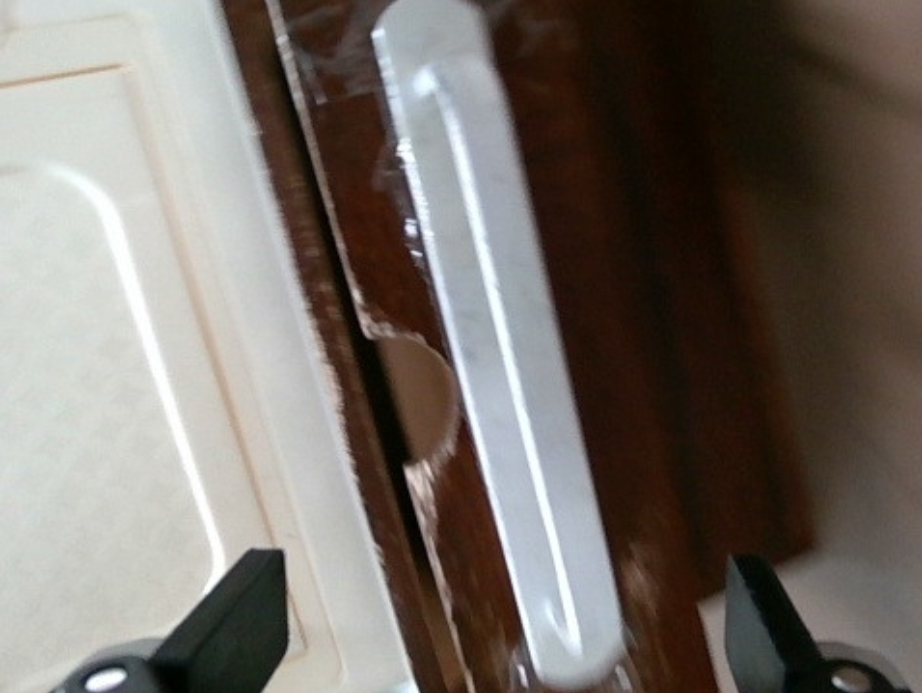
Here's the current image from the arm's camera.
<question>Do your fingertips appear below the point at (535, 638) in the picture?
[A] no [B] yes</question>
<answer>A</answer>
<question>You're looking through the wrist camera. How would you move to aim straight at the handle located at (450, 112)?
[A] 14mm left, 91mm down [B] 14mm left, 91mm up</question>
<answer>B</answer>
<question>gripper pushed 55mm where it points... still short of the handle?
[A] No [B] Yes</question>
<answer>A</answer>
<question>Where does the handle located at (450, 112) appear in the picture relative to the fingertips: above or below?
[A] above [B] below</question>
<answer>A</answer>
